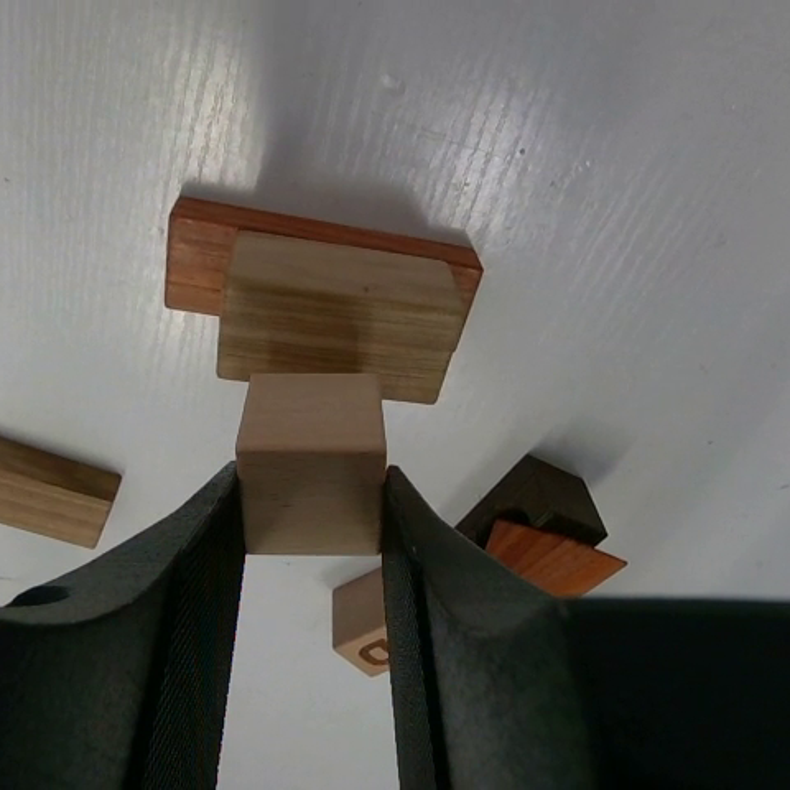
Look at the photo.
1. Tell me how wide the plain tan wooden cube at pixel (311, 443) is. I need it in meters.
I'd say 0.029 meters.
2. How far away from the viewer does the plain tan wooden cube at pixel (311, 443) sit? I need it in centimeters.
The camera is 12.9 centimeters from the plain tan wooden cube at pixel (311, 443).
